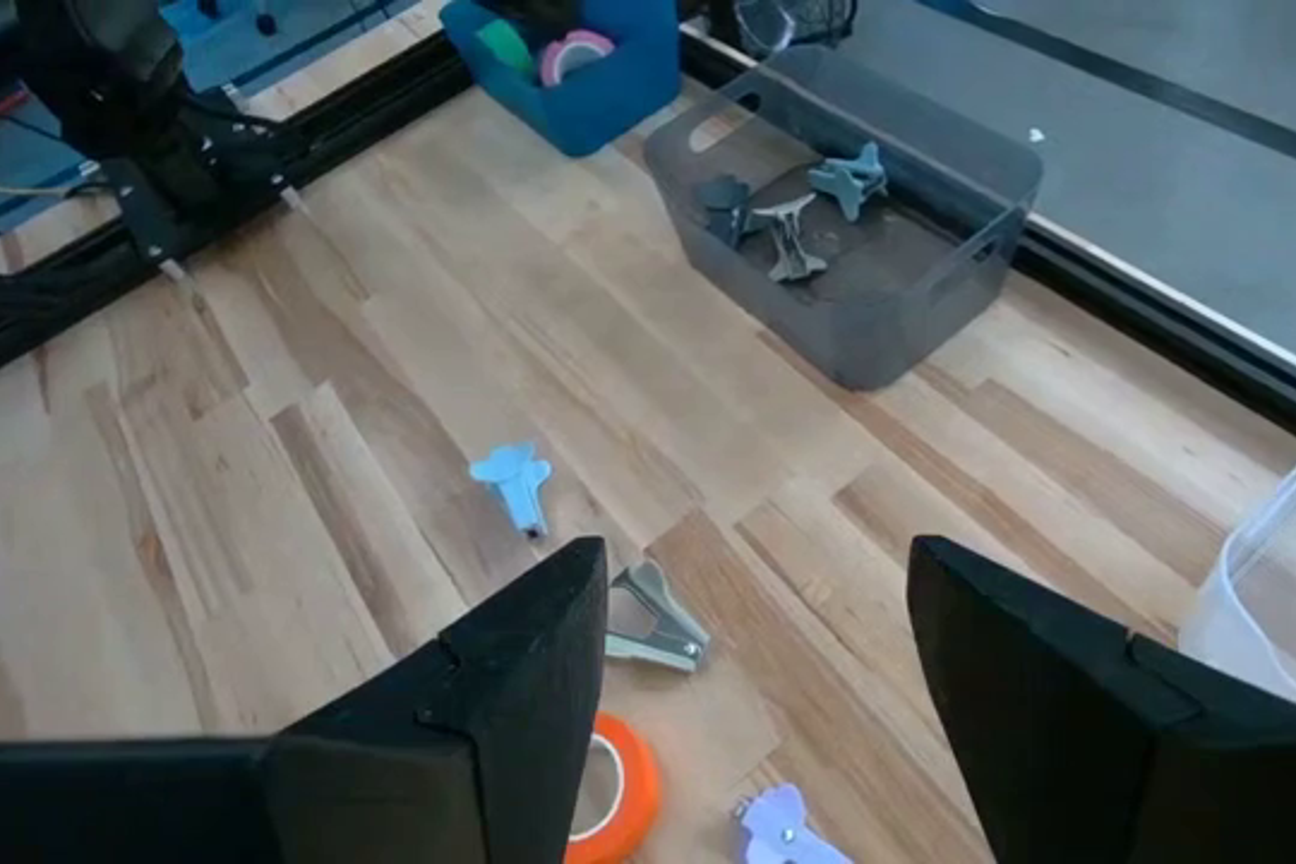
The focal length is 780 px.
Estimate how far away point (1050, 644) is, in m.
0.073
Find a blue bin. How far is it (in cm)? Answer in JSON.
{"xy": [582, 111], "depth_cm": 57.1}
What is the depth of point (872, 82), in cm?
47.0
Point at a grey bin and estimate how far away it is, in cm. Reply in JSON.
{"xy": [795, 94], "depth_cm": 50.7}
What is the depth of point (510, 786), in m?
0.067
